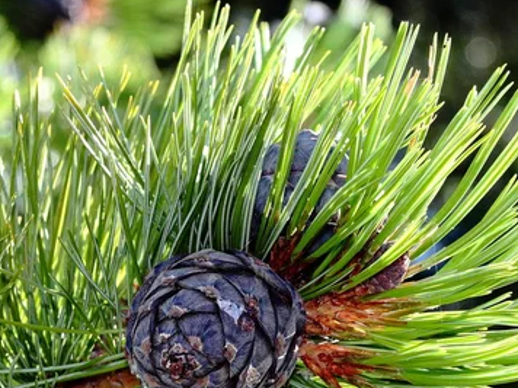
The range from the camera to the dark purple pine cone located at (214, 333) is 0.474 metres.
